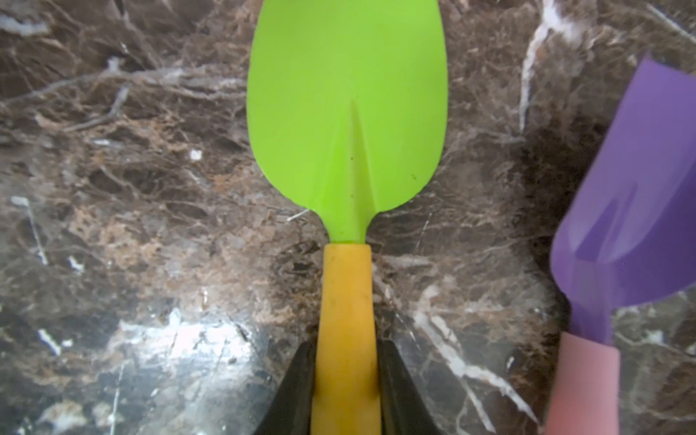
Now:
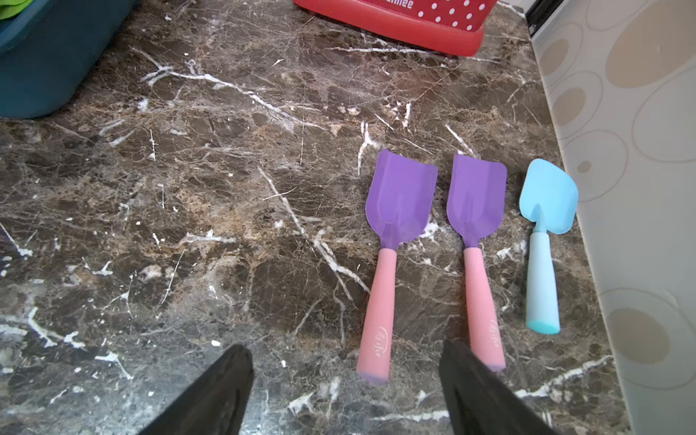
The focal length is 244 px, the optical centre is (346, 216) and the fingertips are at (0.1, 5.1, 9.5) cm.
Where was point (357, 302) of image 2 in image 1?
[503, 432]
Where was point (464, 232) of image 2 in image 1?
out of view
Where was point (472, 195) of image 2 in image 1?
out of view
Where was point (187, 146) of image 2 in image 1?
[62, 75]
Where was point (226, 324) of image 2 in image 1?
out of view
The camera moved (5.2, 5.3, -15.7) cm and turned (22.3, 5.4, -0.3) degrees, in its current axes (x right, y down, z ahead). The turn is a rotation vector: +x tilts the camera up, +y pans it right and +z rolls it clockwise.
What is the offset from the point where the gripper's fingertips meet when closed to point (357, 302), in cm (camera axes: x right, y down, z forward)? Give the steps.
Same point in image 1: (503, 432)
Lens distortion: small
Corrected for the turn = (503, 432) rotated by (-22.3, -5.4, 0.3) degrees = (558, 676)
Parallax in y = 676 - 302 = 374 px
Pixels from centre = 676 - 216 = 460 px
Depth = (focal length * move down - pixels from centre * move ahead) / parallax = (244 * 5.3 - 460 * (-15.7)) / 374 = (1293.2 - (-7222)) / 374 = 8515.2 / 374 = 22.8 cm
Right of the camera ~ 1.0 cm
Down from the camera ~ 7.5 cm
Offset = (right, down, depth) - fingertips = (1.0, 7.5, 22.8) - (0.1, 5.1, 9.5) = (0.9, 2.4, 13.3) cm
Between the fingers? no
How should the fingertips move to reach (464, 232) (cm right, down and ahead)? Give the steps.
Same point in image 1: out of view, so can't triangulate
Depth ~ 26.7 cm
Right of the camera ~ 12.9 cm
Down from the camera ~ 1.6 cm
Offset = (right, down, depth) - fingertips = (12.9, 1.6, 26.7) - (0.1, 5.1, 9.5) = (12.8, -3.5, 17.2) cm
Between the fingers? no
